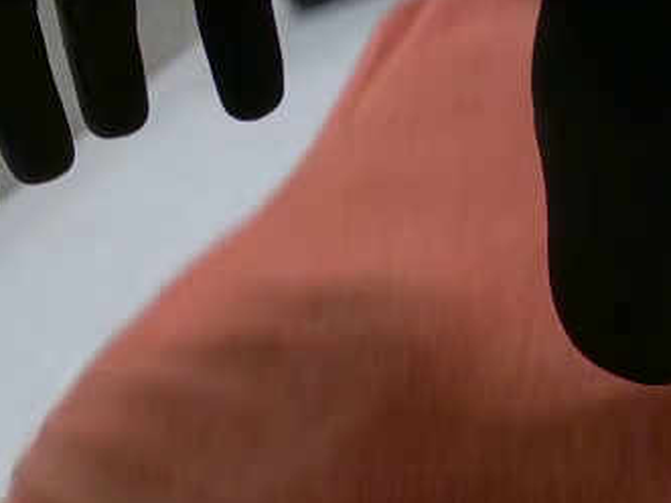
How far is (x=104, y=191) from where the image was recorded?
1.638ft

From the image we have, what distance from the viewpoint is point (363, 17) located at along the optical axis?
1.732ft

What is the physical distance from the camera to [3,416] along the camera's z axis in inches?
11.38

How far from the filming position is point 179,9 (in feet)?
2.758

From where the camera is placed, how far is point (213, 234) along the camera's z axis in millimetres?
339

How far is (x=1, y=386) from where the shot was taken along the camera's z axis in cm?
31.4

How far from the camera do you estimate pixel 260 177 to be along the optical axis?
372 mm

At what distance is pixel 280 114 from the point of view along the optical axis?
444mm
